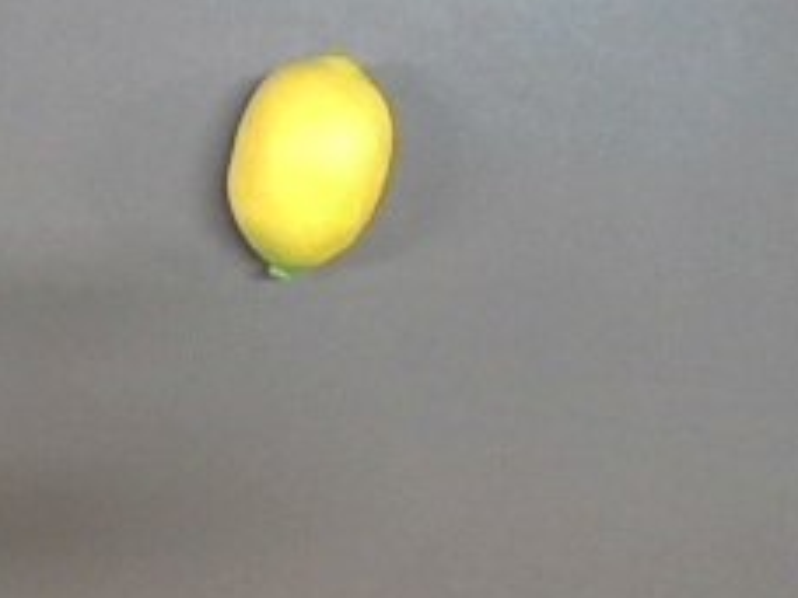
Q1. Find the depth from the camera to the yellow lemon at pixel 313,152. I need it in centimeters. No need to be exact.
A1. Relative to the camera, the yellow lemon at pixel 313,152 sits at a depth of 52 cm.

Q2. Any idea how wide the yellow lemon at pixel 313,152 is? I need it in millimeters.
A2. A grasp on the yellow lemon at pixel 313,152 requires a jaw opening of about 73 mm.

